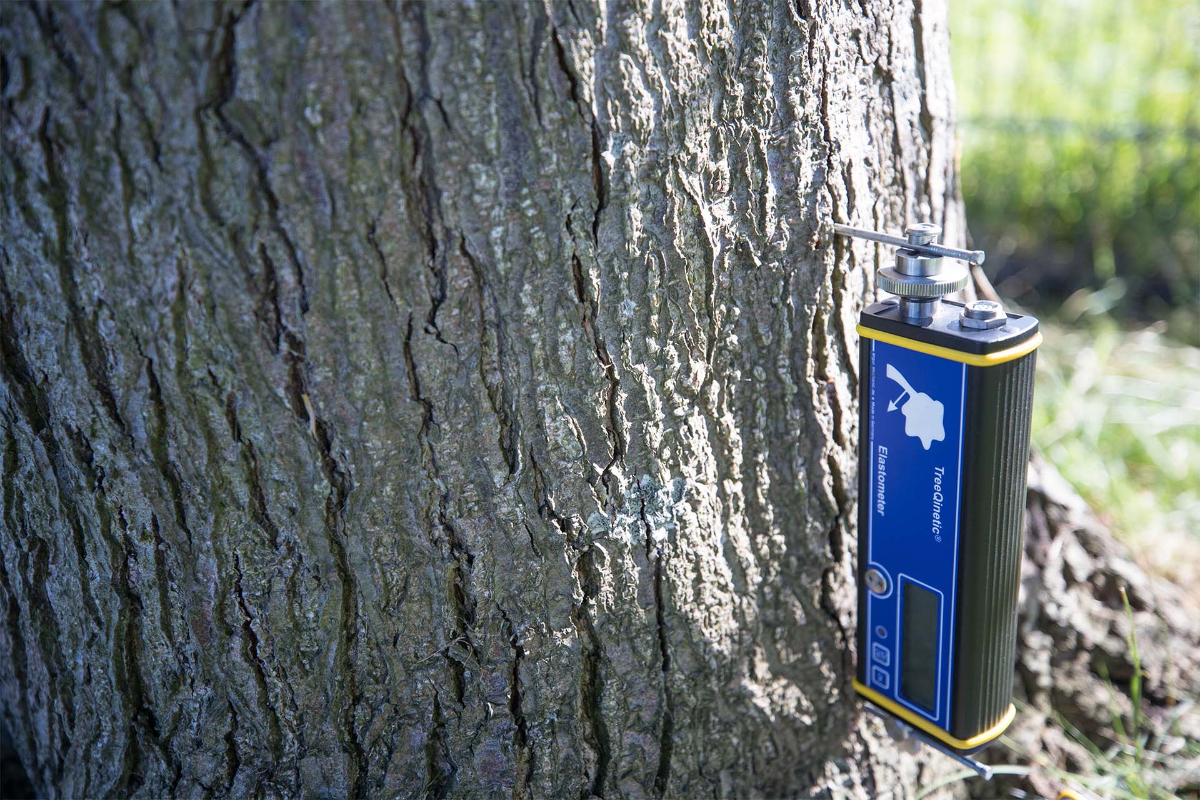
How long is it, the blue measuring device seen at (940, 498)? Measure in m. Number only. 0.210
What's the grasp width for the digital display screen seen at (919, 645)? Measure in m. Number only. 0.016
how wide the black ribbed casing seen at (979, 509) is? Measure in m. Number only. 0.065
Not the length, the width: how wide is the blue measuring device seen at (940, 498)? Measure in m. Number only. 0.064
Distance of the black ribbed casing seen at (979, 509) from the lens? Measure in m. Number only. 0.611
Work out how far the blue measuring device seen at (940, 498) is from the camera's viewpoint. Measure in m. Number only. 0.618
